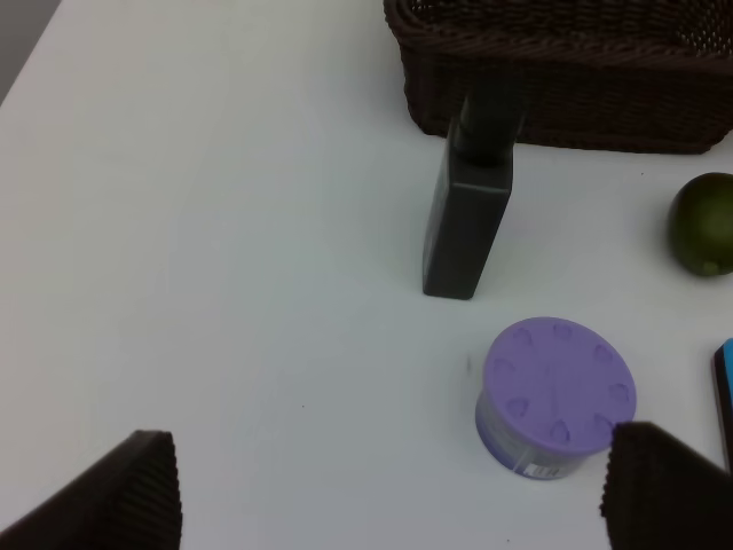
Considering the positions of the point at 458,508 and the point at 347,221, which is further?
the point at 347,221

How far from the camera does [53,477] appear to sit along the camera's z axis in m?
0.356

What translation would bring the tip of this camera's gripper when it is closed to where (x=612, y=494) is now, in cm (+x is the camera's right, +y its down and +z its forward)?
(3.8, 0.7, -0.4)

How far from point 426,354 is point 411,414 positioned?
0.134ft

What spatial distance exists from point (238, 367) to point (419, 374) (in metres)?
0.105

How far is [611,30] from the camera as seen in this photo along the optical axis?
2.012ft

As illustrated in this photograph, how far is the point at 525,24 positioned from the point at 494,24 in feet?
0.089

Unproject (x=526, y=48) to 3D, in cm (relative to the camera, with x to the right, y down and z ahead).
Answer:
(9.6, -14.3, 43.6)

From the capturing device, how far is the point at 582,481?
377 millimetres

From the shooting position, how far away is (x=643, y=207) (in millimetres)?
506

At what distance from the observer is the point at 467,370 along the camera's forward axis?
0.413m

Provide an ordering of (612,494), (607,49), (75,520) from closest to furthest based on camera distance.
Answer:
1. (75,520)
2. (612,494)
3. (607,49)

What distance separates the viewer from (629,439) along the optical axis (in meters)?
0.112

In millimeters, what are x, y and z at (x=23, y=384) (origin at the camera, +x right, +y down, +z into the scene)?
(-192, 58, 386)

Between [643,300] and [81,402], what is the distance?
34.6cm

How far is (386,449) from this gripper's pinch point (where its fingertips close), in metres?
0.263

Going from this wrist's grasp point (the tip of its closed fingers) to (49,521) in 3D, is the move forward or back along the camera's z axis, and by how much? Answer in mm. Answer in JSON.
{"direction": "back", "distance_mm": 35}

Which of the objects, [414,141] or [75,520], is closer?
[75,520]

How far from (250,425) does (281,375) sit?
0.035 m

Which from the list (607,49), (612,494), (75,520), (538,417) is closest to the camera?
(75,520)

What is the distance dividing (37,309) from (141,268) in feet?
0.207

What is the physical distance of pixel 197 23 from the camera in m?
0.596

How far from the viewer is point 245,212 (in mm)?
474

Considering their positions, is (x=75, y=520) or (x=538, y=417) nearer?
(x=75, y=520)

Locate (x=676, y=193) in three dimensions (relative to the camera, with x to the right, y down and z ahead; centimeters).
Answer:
(22.4, -6.3, 51.8)

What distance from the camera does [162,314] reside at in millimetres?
419

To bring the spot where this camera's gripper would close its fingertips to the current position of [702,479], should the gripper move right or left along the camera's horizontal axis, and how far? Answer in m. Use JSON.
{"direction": "right", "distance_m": 0.042}
